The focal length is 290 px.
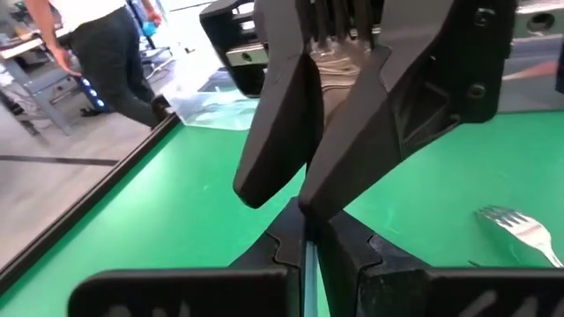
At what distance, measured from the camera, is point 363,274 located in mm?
57

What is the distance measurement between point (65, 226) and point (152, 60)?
386.5 centimetres

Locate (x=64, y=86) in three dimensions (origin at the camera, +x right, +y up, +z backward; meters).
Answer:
(-2.375, 0.807, -3.046)

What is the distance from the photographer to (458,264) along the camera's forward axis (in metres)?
0.259

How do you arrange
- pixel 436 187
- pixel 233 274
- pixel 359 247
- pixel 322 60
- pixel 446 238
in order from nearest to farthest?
pixel 233 274
pixel 359 247
pixel 322 60
pixel 446 238
pixel 436 187

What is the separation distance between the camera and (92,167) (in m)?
2.225

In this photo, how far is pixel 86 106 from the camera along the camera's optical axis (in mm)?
3076

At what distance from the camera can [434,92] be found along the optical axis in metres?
0.102

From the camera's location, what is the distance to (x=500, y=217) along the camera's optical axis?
0.267 meters

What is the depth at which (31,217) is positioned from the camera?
75.48 inches

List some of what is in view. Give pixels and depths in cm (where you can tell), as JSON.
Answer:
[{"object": "tines", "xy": [339, 35], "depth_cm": 12.1}, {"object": "handle", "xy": [309, 278]}]

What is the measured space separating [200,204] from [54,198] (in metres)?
2.241

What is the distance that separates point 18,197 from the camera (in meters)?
2.144

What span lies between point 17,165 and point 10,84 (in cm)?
76.9

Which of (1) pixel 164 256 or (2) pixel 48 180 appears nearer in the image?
(1) pixel 164 256

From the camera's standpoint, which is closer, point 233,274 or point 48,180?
point 233,274

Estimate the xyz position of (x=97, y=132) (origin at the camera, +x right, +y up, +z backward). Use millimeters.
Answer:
(-1807, 279, -2728)

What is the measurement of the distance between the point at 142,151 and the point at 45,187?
226.0cm
